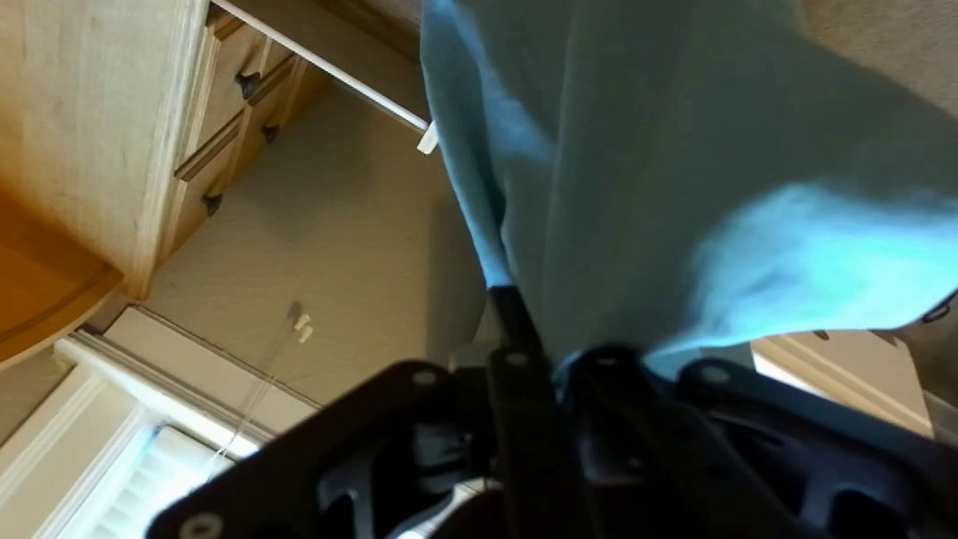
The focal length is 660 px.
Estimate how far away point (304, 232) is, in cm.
99.7
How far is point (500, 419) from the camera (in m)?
0.100
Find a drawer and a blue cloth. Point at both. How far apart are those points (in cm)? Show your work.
Drawer: pixel (207, 170), depth ≈ 77.6 cm
Blue cloth: pixel (718, 190), depth ≈ 13.2 cm
Gap in the image plane ≈ 30.4 cm
Depth gap = 77.6 − 13.2 = 64.4 cm
Total distance = √(gap in the image plane² + depth gap²) = √(30.4² + 64.4²) = 71.2 cm
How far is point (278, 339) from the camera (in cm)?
87.3
